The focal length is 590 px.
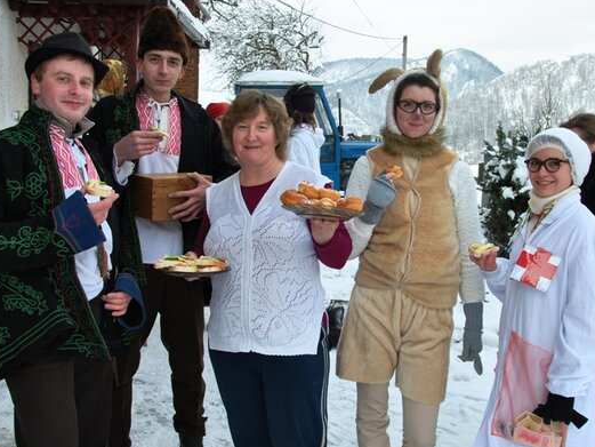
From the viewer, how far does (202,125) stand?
9.58 feet

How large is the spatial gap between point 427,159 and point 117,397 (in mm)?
1819

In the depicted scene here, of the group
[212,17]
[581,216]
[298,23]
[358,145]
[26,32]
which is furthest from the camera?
[298,23]

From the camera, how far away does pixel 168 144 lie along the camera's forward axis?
279 centimetres

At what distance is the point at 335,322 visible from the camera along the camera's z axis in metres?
4.96

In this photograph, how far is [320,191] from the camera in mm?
2120

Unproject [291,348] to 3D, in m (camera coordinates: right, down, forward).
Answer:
(-0.02, 0.46, 2.21)

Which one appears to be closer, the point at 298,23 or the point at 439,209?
the point at 439,209

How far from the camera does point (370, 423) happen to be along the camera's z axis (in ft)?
8.64

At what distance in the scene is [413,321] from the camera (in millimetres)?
2547

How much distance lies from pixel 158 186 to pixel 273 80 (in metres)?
11.6

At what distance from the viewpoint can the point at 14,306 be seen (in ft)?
6.11

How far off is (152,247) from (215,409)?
1610 millimetres

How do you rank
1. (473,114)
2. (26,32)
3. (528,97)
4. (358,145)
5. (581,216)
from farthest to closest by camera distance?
(473,114), (528,97), (358,145), (26,32), (581,216)

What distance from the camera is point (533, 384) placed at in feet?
7.46

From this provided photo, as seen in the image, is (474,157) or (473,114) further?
(473,114)

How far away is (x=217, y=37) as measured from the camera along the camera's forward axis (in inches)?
1065

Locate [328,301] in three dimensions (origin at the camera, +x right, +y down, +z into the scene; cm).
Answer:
(33, 84, 638)

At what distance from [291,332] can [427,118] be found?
1.10 meters

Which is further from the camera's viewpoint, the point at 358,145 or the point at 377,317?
the point at 358,145

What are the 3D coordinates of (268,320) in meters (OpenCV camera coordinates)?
(-0.11, 0.36, 2.22)

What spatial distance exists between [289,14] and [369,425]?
27814mm

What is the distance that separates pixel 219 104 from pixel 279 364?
3.98 meters
